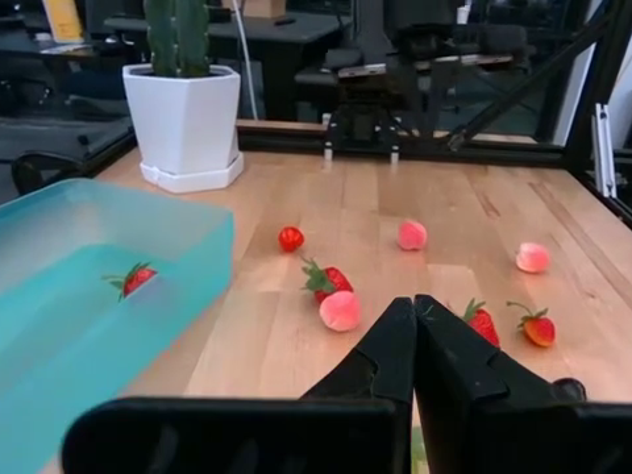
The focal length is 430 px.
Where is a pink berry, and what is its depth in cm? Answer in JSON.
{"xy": [339, 307], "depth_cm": 34.5}
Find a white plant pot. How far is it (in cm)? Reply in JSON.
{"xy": [183, 109], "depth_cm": 49.2}
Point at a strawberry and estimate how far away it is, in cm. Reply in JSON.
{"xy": [327, 282], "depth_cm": 37.1}
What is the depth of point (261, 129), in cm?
75.3
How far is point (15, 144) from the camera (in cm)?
283.5
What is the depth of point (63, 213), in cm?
40.5
